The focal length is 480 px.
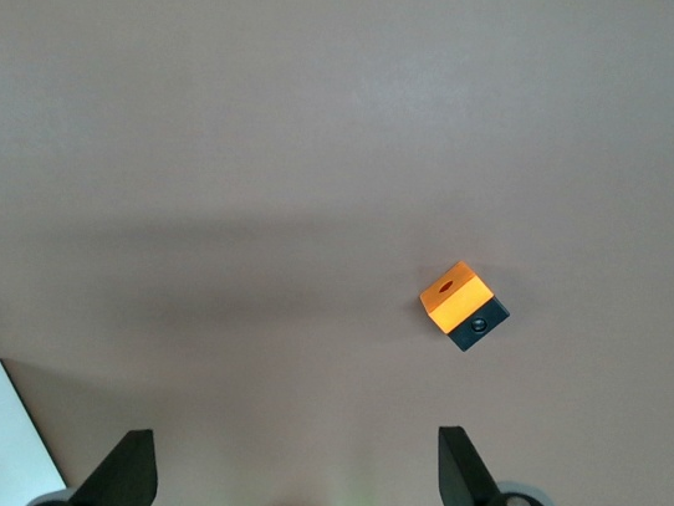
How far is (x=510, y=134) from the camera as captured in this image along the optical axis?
1.913 feet

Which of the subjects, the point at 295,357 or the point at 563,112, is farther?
the point at 295,357

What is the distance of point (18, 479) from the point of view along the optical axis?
2.005ft

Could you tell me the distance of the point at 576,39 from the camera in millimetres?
559

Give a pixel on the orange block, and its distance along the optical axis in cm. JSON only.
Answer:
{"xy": [464, 305], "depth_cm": 55.1}

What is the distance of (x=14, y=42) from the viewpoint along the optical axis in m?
0.57

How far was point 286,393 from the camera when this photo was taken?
2.174ft

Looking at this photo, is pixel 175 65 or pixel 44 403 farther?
pixel 44 403

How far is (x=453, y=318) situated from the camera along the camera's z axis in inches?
21.83

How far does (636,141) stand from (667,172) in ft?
0.18

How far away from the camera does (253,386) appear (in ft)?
2.17

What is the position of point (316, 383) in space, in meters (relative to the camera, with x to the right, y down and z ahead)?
(-0.029, 0.180, 0.659)

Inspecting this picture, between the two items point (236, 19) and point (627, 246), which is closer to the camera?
point (236, 19)

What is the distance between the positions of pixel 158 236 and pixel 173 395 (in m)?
0.23

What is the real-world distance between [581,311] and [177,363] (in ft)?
1.79

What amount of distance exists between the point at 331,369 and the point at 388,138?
31.3 centimetres

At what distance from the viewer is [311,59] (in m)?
0.57

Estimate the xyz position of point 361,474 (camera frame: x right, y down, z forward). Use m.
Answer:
(0.035, 0.320, 0.690)
